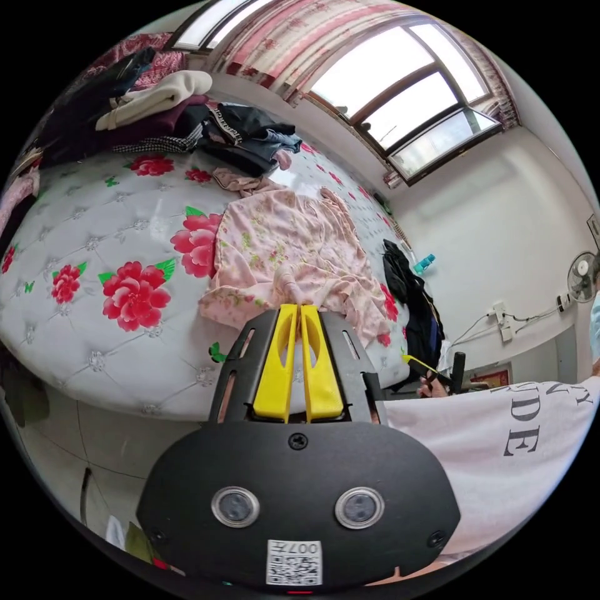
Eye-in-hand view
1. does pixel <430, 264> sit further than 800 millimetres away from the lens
Yes.
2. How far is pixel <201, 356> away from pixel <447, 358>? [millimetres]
1667 millimetres.
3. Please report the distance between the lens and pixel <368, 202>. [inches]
55.7 inches.
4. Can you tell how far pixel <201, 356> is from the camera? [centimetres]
25.8 centimetres.
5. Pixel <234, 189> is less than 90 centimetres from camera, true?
Yes.
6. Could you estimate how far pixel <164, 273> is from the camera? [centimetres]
26.3 centimetres.
